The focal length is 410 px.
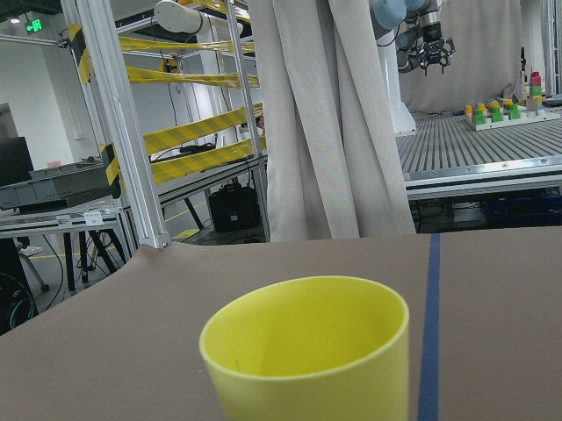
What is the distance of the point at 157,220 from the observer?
0.60 metres

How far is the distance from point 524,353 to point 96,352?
31.9 cm

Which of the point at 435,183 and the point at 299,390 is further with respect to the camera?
the point at 435,183

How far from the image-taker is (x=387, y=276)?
0.38m

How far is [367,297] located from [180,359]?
0.630 feet

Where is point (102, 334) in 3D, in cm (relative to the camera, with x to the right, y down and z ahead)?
(-16.4, 11.1, 37.3)

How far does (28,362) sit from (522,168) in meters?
1.00

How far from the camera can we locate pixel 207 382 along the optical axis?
10.70 inches

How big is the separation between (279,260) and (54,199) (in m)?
1.49

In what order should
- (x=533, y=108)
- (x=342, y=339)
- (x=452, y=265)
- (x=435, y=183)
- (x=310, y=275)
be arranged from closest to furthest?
1. (x=342, y=339)
2. (x=452, y=265)
3. (x=310, y=275)
4. (x=435, y=183)
5. (x=533, y=108)

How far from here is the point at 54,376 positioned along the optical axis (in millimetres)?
316

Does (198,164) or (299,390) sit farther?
(198,164)

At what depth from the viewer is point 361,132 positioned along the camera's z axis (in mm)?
983

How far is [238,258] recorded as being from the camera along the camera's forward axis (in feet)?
1.68

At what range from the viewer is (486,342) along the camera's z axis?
0.26 m

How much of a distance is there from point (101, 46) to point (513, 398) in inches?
22.39

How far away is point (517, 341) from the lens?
0.840 feet

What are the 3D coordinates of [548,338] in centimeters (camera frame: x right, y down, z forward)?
(16.6, 7.9, 25.3)

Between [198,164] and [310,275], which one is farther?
[198,164]

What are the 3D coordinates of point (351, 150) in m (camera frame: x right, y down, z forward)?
(0.172, -0.153, 1.002)

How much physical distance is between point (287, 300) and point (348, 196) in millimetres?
832

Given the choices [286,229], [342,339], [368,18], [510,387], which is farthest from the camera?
[286,229]

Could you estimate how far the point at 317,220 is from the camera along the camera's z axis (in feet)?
3.60
